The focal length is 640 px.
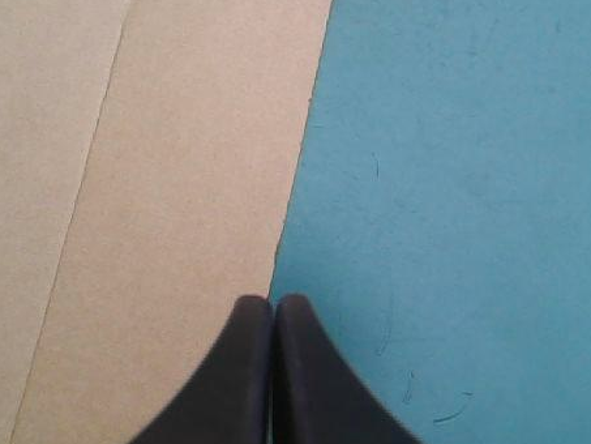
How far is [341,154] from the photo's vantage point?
0.31 meters

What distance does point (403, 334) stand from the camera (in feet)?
0.98

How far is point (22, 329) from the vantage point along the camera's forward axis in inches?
11.54

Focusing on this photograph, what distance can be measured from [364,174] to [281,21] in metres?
0.09

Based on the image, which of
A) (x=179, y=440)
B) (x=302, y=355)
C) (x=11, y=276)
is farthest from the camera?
(x=11, y=276)

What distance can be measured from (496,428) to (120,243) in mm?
187

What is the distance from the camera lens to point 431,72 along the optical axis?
31.1 cm

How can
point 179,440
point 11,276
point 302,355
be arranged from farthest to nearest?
1. point 11,276
2. point 302,355
3. point 179,440

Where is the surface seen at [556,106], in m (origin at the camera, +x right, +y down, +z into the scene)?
(0.124, -0.055, 0.311)

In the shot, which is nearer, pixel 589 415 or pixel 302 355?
pixel 302 355

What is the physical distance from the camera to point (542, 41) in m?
0.31

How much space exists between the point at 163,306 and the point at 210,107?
96mm

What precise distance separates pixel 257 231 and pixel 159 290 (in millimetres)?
52

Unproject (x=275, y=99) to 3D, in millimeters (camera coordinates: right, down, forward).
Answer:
(-9, -59, 308)

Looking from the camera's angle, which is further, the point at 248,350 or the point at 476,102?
the point at 476,102

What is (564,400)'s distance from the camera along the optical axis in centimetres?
29.9

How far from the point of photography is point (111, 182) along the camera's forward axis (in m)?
0.30

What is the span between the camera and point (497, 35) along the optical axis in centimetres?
31.4

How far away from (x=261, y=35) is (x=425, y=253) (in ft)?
0.43

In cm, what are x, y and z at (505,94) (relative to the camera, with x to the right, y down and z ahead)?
(10.0, -6.1, 31.1)

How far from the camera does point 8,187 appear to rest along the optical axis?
29.9 centimetres

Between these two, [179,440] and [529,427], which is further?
[529,427]

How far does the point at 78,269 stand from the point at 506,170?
20.5cm
